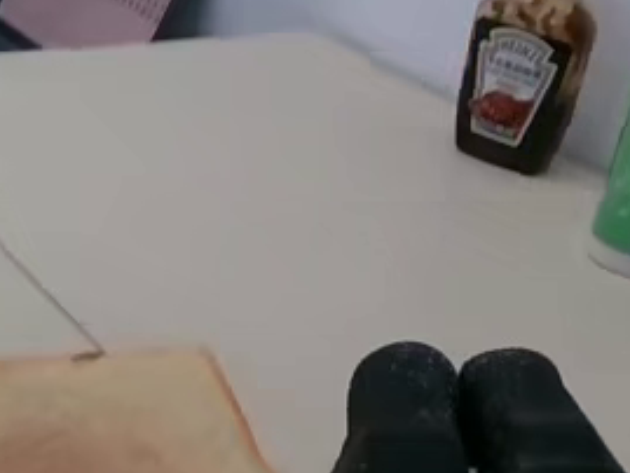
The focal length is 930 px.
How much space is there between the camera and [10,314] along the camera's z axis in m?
0.392

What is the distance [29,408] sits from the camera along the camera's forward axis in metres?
0.275

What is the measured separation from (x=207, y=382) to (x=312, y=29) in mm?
615

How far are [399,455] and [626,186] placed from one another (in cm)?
44.4

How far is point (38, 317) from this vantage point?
39.3 cm

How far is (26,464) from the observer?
0.255 metres

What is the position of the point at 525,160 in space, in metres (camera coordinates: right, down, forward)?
(0.138, -0.049, 0.605)

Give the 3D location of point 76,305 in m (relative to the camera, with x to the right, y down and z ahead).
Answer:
(-0.103, 0.031, 0.404)

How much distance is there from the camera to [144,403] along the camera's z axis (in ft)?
0.951

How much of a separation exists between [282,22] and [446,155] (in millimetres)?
334

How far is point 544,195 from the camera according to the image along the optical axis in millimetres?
589

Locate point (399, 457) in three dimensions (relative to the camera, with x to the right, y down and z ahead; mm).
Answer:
(7, 18, 74)

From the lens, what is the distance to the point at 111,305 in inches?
16.07

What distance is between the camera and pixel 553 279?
1.606 feet

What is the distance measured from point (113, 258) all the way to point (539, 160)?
0.297 meters

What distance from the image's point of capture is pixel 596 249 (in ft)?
1.685
